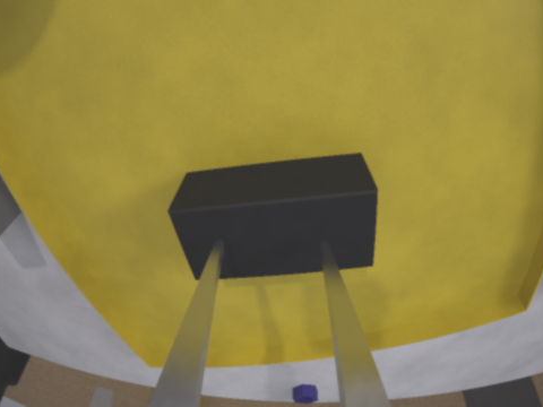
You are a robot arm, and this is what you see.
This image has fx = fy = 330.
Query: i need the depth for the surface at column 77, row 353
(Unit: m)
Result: 0.239 m
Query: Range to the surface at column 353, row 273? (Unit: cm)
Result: 16.0 cm
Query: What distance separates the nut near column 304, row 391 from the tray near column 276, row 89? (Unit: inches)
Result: 8.9 in
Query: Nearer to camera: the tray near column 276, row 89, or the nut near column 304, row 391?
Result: the tray
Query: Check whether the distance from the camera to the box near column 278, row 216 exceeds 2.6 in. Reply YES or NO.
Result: YES
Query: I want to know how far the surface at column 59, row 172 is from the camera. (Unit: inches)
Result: 5.2 in
